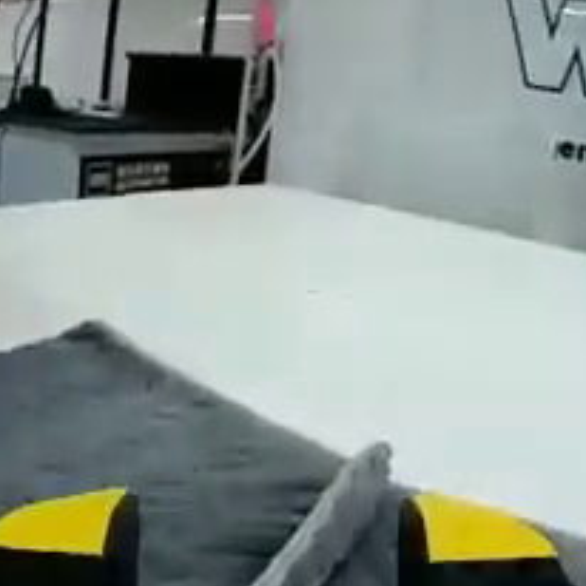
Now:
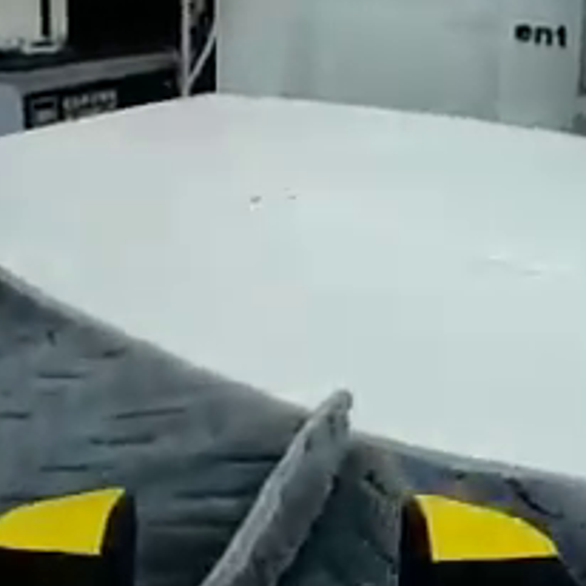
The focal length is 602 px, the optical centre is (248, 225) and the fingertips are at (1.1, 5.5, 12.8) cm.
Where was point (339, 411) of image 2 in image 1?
[380, 456]
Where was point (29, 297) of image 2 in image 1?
[129, 350]
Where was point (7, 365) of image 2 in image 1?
[116, 402]
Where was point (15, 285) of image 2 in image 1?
[117, 339]
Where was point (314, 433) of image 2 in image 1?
[357, 472]
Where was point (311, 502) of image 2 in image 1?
[341, 541]
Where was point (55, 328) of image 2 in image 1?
[154, 378]
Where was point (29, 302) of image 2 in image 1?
[130, 354]
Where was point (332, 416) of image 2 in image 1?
[373, 459]
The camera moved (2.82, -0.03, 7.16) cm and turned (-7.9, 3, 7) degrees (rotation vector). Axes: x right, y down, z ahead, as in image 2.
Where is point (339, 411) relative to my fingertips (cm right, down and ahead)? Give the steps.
Match in image 1: (380, 456)
Lens distortion: too large to triangulate
Estimated depth ≈ 18.9 cm
Right of the camera ≈ 3.0 cm
Down from the camera ≈ 6.1 cm
From the fingertips = (right, down, depth) − fingertips = (3.0, 6.1, 18.9) − (1.1, 5.5, 12.8) = (1.9, 0.6, 6.1) cm
Between the fingers? no
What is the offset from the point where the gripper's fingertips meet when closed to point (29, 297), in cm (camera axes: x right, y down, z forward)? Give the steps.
Match in image 1: (129, 350)
Lens distortion: too large to triangulate
Estimated depth ≈ 29.8 cm
Right of the camera ≈ -11.4 cm
Down from the camera ≈ 3.8 cm
From the fingertips = (right, down, depth) − fingertips = (-11.4, 3.8, 29.8) − (1.1, 5.5, 12.8) = (-12.5, -1.7, 17.0) cm
Between the fingers? no
